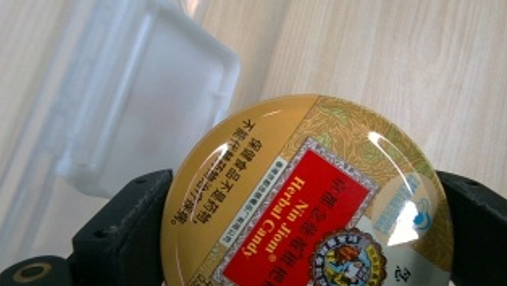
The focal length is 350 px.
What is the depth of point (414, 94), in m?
0.204
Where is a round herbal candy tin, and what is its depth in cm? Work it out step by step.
Location: (309, 230)
Edge pixels: (162, 228), (451, 228)
Size in pixels = 451 - 162 = 289 px
Real size: about 6.7 cm
Distance from the camera = focal length * real size / size in pixels = 350 * 6.7 / 289 = 8.1 cm
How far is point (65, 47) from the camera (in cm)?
20.1
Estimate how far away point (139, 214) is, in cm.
7.6
